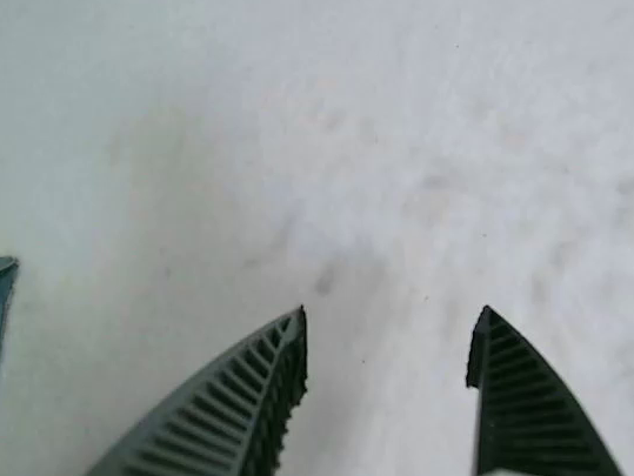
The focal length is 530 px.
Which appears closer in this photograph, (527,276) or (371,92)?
(527,276)

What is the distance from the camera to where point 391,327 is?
6.03 inches

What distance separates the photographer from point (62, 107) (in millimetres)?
189

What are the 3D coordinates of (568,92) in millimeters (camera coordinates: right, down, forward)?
(76, -44, 160)

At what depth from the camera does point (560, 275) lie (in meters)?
0.149

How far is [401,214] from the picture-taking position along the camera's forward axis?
16.0cm

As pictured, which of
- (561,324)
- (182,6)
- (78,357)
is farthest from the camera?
(182,6)

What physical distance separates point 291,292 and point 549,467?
0.303ft

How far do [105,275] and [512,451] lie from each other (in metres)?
0.133

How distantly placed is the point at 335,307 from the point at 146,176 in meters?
0.077

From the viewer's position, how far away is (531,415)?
0.091 metres

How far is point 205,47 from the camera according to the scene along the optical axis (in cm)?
18.5

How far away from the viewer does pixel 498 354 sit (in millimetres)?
108

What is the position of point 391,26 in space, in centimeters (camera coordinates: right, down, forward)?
(2.4, -7.0, 17.5)

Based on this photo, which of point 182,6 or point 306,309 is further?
point 182,6

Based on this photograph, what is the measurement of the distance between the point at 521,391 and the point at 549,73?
108mm

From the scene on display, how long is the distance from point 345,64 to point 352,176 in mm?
39

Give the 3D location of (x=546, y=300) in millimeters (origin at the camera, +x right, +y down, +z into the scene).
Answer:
(63, 17, 148)

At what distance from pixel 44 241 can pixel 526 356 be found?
0.152 metres

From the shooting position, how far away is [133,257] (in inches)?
6.77

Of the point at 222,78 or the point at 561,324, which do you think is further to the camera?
the point at 222,78

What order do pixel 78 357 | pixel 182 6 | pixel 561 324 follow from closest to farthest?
pixel 561 324
pixel 78 357
pixel 182 6

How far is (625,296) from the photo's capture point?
14.5 centimetres
